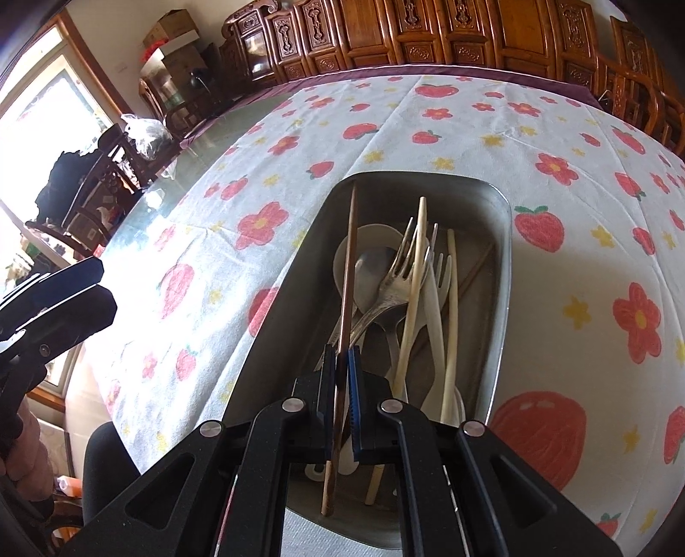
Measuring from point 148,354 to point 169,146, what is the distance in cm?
170.1

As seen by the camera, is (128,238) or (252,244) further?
(128,238)

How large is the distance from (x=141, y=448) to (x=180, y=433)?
7.7 centimetres

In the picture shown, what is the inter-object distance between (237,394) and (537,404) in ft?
0.581

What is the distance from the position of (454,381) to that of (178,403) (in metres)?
0.229

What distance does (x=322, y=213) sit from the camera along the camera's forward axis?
0.564 ft

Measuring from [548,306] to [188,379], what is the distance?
0.985ft

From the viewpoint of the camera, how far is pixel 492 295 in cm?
15.8

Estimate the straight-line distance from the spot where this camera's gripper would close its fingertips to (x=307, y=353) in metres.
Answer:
0.059

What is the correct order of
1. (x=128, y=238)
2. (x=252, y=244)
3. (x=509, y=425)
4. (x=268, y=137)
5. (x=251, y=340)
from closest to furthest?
(x=509, y=425) → (x=251, y=340) → (x=252, y=244) → (x=268, y=137) → (x=128, y=238)

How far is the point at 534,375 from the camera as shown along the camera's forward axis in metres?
0.126

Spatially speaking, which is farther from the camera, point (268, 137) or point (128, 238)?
point (128, 238)

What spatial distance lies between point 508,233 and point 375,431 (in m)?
0.120

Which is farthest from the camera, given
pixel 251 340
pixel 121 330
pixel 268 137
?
pixel 268 137

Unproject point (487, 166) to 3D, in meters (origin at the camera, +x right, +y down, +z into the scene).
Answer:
(0.152, -0.128, 0.221)

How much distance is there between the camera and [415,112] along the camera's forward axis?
315 mm

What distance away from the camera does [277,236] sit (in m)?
0.257

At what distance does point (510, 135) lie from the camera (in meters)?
0.236

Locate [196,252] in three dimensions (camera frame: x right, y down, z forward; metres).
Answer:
(-0.184, -0.047, 0.298)

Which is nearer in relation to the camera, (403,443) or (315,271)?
(403,443)

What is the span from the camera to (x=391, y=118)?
0.319 meters

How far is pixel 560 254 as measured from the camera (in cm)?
15.4

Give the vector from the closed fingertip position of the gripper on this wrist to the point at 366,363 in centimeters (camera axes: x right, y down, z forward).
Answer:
(1.5, 1.1, 3.6)

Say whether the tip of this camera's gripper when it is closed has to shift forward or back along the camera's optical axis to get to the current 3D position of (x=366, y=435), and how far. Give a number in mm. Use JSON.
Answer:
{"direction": "back", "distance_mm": 58}

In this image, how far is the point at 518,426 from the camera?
0.378ft

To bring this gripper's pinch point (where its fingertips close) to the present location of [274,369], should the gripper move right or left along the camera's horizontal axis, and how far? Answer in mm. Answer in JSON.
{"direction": "left", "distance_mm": 42}

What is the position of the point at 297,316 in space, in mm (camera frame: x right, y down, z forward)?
(-28, 17, 168)
